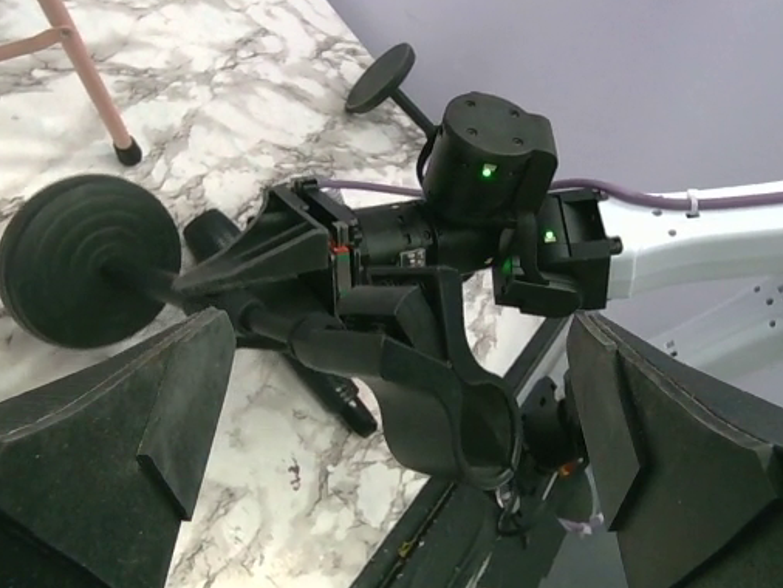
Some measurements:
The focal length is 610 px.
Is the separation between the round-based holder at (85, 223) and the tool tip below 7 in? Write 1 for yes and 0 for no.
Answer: 0
